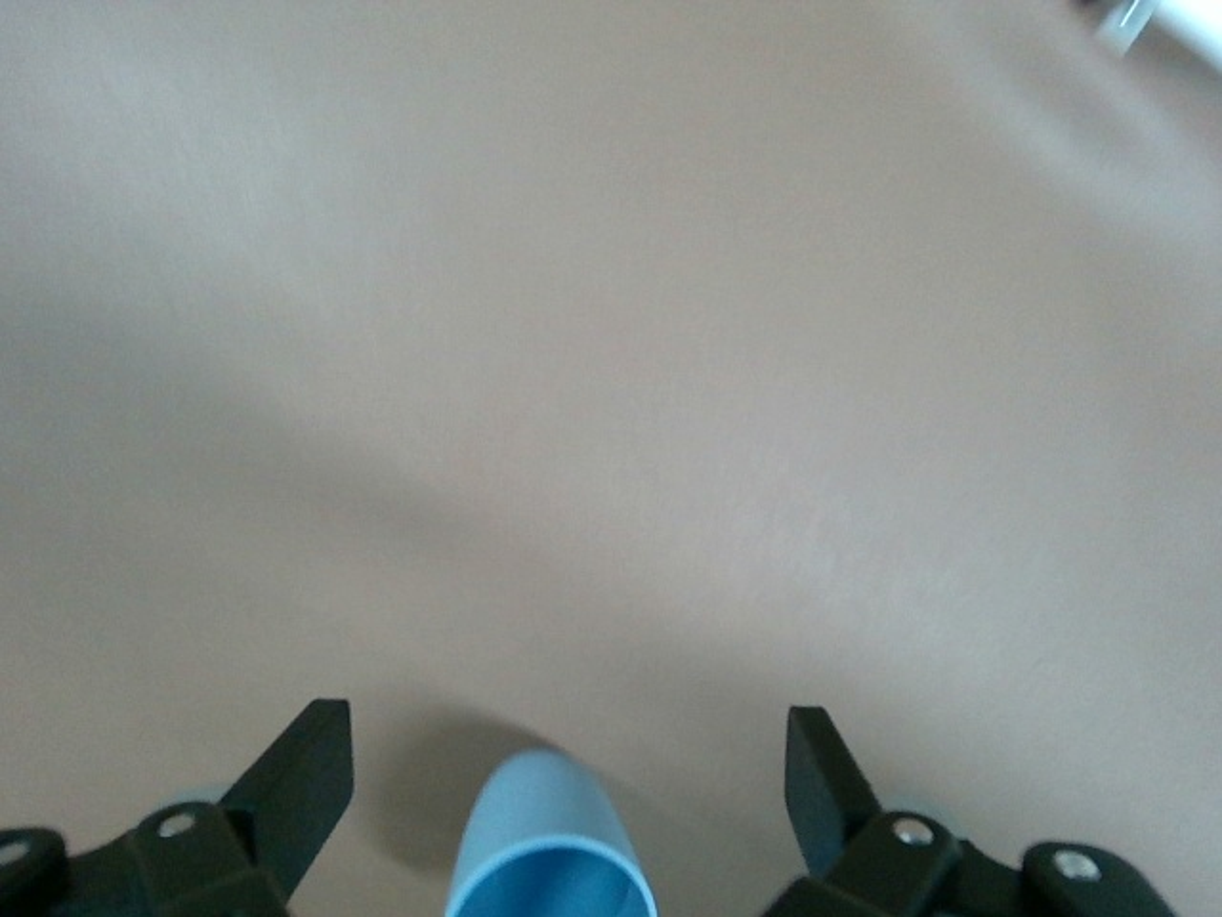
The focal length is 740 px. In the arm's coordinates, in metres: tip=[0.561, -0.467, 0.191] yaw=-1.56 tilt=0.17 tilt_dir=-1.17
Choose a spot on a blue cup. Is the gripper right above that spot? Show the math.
Blue cup: at (545, 868)
Spot straight below the gripper: (535, 588)
Error right in the image ≈ 0.000 m
Error up in the image ≈ -0.121 m
Image right, in the arm's axes = (cos(yaw), sin(yaw)) = (cos(-1.56), sin(-1.56)) = (0.011, -1.000)
Image up, in the arm's axes = (-sin(yaw), cos(yaw)) = (1.000, 0.011)
Move = error right × image right + error up × image up = 0.000 × (0.011, -1.000) + (-0.121) × (1.000, 0.011) = (-0.121, -0.001) m
New position = tip + move = (0.561, -0.467) + (-0.121, -0.001) = (0.440, -0.468) m
Length of the move = √((-0.121)² + (-0.001)²) = 0.121 m
Lined up (within 0.02 m)? 0.121 ≥ 0.02, so no
